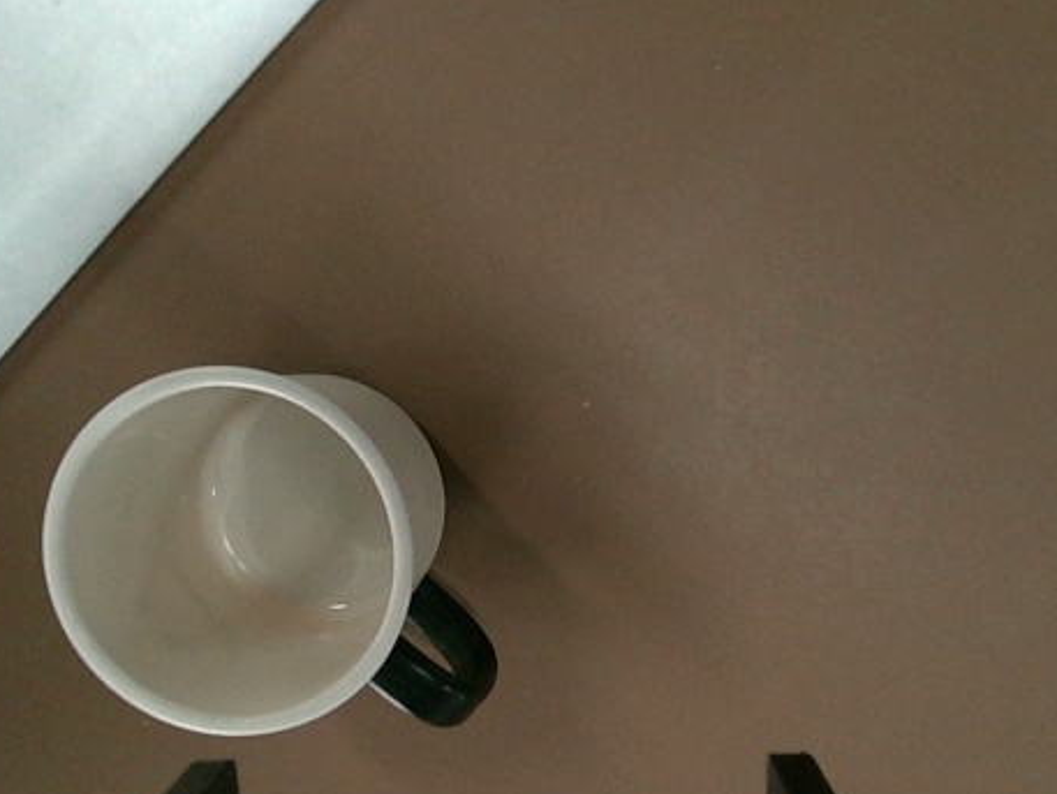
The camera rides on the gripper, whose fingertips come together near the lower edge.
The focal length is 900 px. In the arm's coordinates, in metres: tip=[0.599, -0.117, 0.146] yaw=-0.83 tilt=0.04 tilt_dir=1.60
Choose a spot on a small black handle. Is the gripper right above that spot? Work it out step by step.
Small black handle: pixel (475, 665)
Going straight down, the gripper lands at: (542, 575)
Offset right in the picture ≈ -0.018 m
Offset up in the picture ≈ -0.015 m
Picture right, in the arm's axes = (cos(yaw), sin(yaw)) = (cos(-0.83), sin(-0.83)) = (0.675, -0.738)
Picture up, in the arm's axes = (-sin(yaw), cos(yaw)) = (0.738, 0.675)
Move = offset right × picture right + offset up × picture up = -0.018 × (0.675, -0.738) + (-0.015) × (0.738, 0.675) = (-0.023, 0.003) m
Goal = tip + move = (0.599, -0.117) + (-0.023, 0.003) = (0.576, -0.114) m
Length of the move = √((-0.023)² + 0.003²) = 0.023 m
Lined up (within 0.02 m)? 0.023 ≥ 0.02, so no
